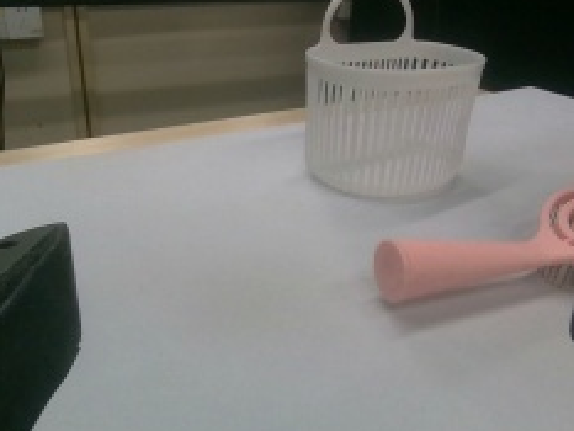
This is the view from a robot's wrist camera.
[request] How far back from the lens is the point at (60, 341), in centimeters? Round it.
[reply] 8
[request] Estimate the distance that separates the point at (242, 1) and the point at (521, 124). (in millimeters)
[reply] 1150
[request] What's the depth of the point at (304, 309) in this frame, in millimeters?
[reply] 272
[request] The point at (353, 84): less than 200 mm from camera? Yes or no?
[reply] No.
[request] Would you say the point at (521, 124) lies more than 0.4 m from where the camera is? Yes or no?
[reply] Yes.
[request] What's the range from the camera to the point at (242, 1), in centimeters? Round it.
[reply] 152
